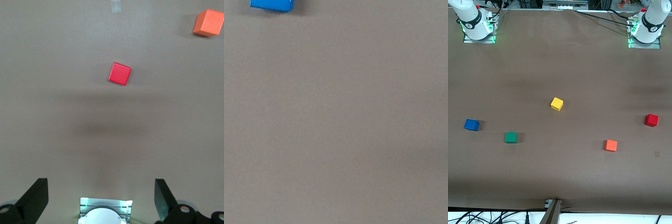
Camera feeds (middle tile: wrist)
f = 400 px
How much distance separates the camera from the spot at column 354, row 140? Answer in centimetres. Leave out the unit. 58.7
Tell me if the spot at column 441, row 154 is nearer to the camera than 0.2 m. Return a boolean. False
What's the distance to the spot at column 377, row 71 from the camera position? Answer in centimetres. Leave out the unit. 55.8
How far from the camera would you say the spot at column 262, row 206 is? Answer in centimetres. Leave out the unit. 61.8
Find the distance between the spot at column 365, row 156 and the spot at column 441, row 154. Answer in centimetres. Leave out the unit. 11.0
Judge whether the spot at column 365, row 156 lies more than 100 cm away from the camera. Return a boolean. False
